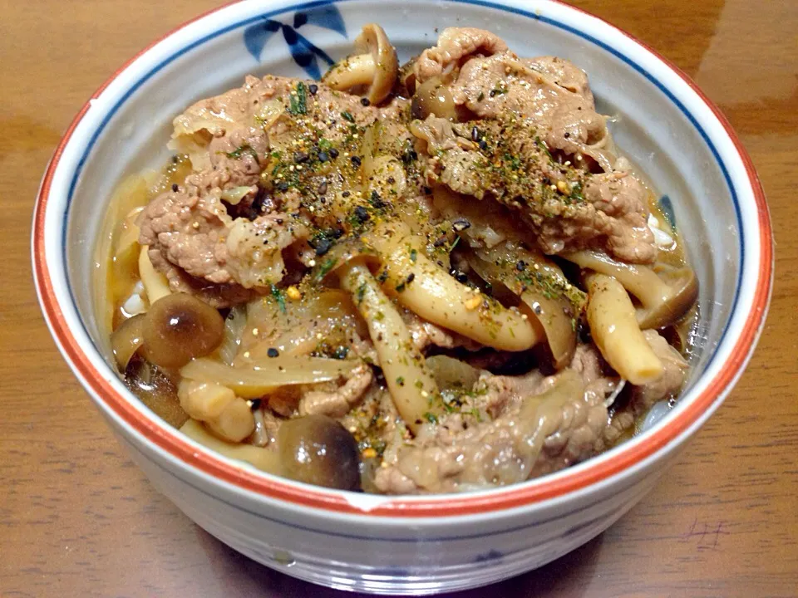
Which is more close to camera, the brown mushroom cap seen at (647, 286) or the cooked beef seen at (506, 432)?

Of the brown mushroom cap seen at (647, 286) and the cooked beef seen at (506, 432), nearest the camera position is the cooked beef.

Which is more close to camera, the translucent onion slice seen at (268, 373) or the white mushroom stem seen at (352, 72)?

Of the translucent onion slice seen at (268, 373) and the white mushroom stem seen at (352, 72), nearest the camera position is the translucent onion slice.

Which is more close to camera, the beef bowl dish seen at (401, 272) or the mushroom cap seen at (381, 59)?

Of the beef bowl dish seen at (401, 272) and the mushroom cap seen at (381, 59), nearest the camera position is the beef bowl dish.

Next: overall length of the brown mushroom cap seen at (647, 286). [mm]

The physical length of the brown mushroom cap seen at (647, 286) comes to roughly 29 mm.

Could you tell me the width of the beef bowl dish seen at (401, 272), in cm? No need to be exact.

The estimated width of the beef bowl dish seen at (401, 272) is 12 cm.

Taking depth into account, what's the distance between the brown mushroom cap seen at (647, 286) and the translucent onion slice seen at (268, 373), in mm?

The distance of the brown mushroom cap seen at (647, 286) from the translucent onion slice seen at (268, 373) is about 83 mm.

